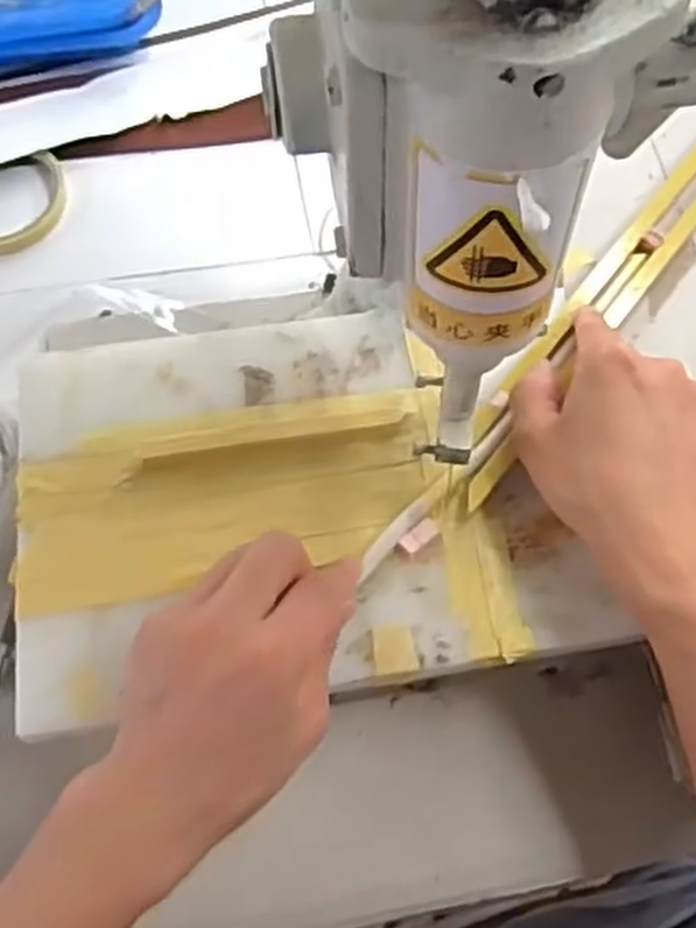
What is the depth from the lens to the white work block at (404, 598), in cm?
46.2
